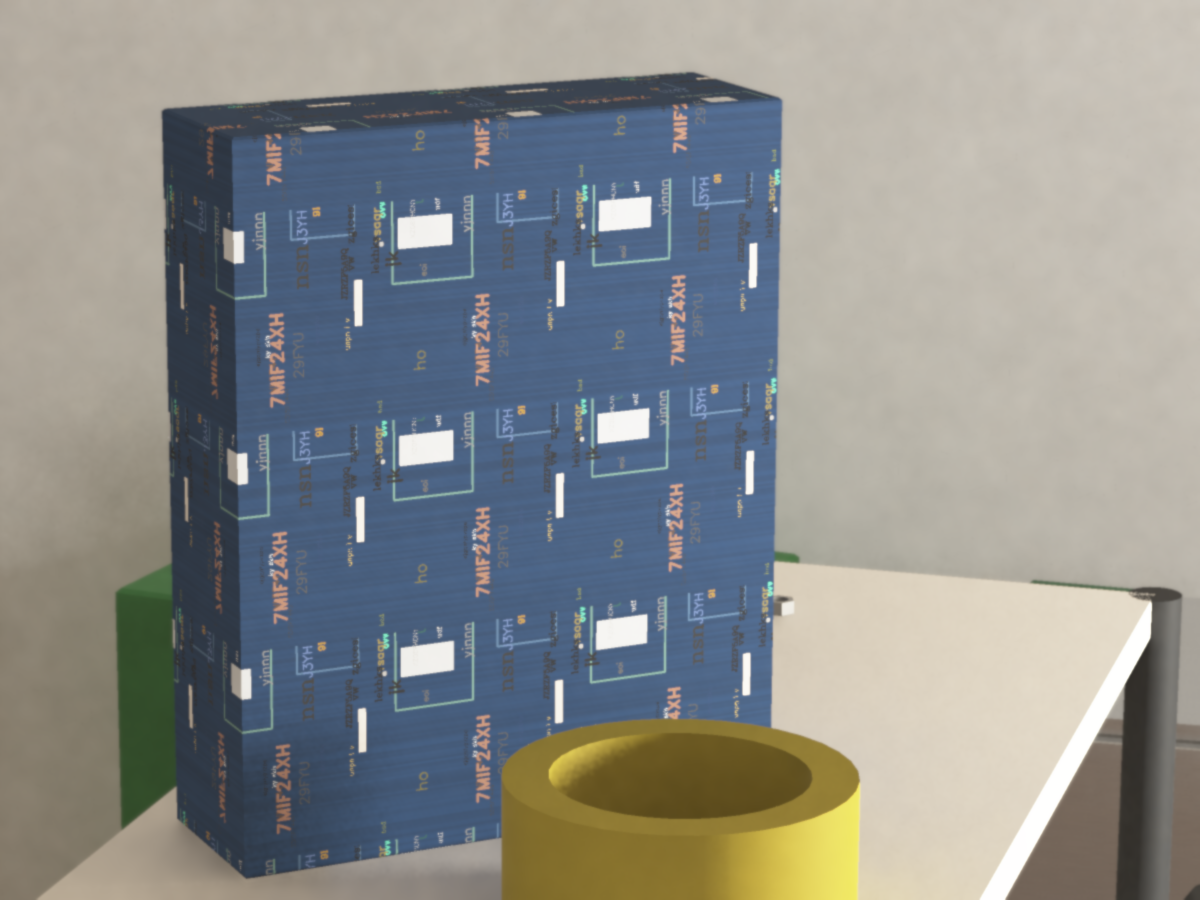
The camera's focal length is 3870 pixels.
Input: The box seen at (461, 443) and the nut seen at (783, 605): which one is nearer to the camera?
Output: The box, by the look of it.
Input: What distance is the spot at pixel (639, 824) from the camera at, in cm?
Output: Around 107.3 cm.
Input: For the spot at pixel (670, 465) and the spot at pixel (137, 773), whose distance to the camera is larger?
Output: The spot at pixel (137, 773), it's more distant.
Input: Could you work out the distance between the nut seen at (783, 605) and the spot at pixel (183, 279), in cm?
Output: It's about 35.5 cm.
Input: please estimate depth for the spot at pixel (183, 279)
Measure in cm.
Output: Roughly 115.8 cm from the viewpoint.
Input: Can you tell if the spot at pixel (320, 803) is more than 200 cm away from the camera? Answer yes or no.
Output: No.
Input: What's the as-the-crow-flies distance from the spot at pixel (865, 860) to the spot at pixel (639, 824), in cm?
Output: I get 13.4 cm.
Input: What's the range from the camera to the spot at pixel (865, 860), in cm?
Output: Depth: 118.5 cm.
